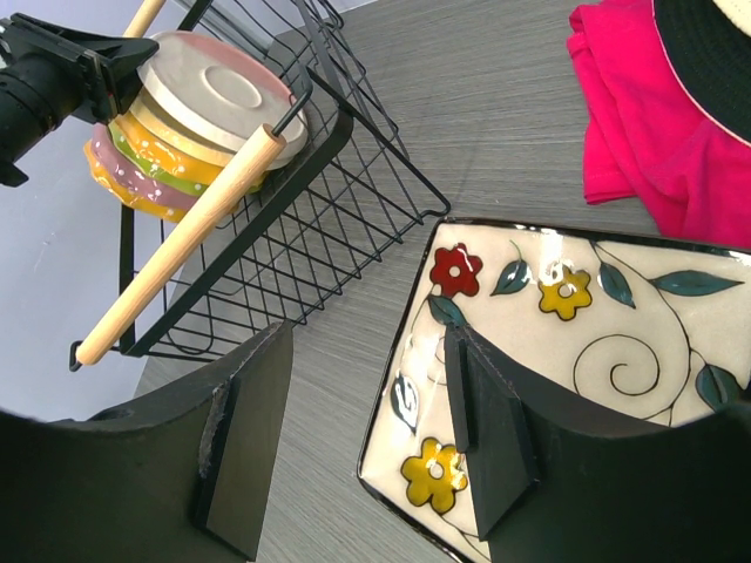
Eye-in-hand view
Determine the left-right offset of the pink cloth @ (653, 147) from the fingertips. (Unit: meters)
Right: 0.180 meters.
Along the line the hand is pointing, how far ahead of the fingertips does the pink cloth lie in meters?
About 0.173 meters.
Estimate the straight-line distance from the gripper tips to the square flowered plate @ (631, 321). (Unit: meters)
About 0.177 meters.
